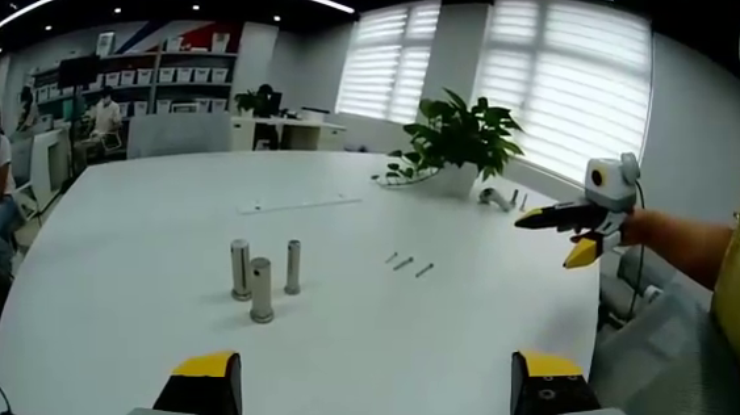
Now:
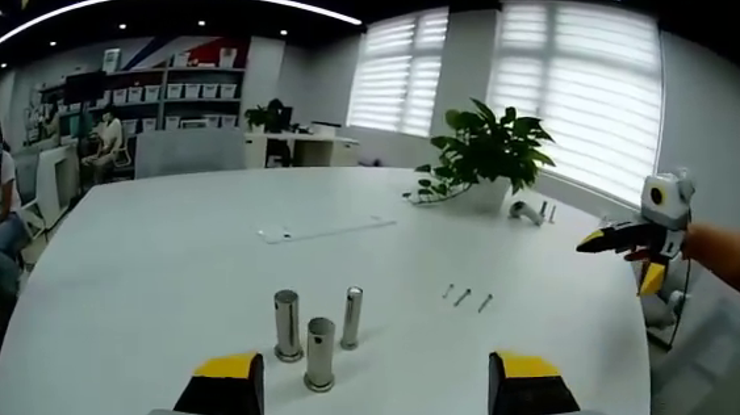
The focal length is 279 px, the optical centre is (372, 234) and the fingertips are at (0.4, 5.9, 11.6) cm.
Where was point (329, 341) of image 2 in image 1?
[266, 276]
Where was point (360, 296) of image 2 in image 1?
[299, 247]
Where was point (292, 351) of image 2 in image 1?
[244, 291]
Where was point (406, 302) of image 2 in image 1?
[351, 264]
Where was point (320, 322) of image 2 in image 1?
[259, 259]
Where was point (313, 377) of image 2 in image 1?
[256, 311]
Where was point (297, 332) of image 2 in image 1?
[248, 276]
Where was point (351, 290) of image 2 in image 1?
[292, 242]
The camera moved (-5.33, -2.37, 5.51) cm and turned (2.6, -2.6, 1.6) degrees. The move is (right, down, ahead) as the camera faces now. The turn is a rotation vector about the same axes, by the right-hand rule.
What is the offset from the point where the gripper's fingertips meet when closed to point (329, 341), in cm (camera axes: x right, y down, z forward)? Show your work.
Match in image 1: (266, 276)
Lens distortion: too large to triangulate
Estimated depth ≈ 18.0 cm
Right of the camera ≈ -3.0 cm
Down from the camera ≈ 7.3 cm
Offset = (right, down, depth) - fingertips = (-3.0, 7.3, 18.0) - (0.4, 5.9, 11.6) = (-3.4, 1.4, 6.4) cm
Would closing now pinch that exact spot? no
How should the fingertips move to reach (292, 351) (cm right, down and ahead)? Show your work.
Match in image 1: (244, 291)
Lens distortion: too large to triangulate
Estimated depth ≈ 21.8 cm
Right of the camera ≈ -6.9 cm
Down from the camera ≈ 10.0 cm
Offset = (right, down, depth) - fingertips = (-6.9, 10.0, 21.8) - (0.4, 5.9, 11.6) = (-7.3, 4.1, 10.2) cm
Would closing now pinch that exact spot? no
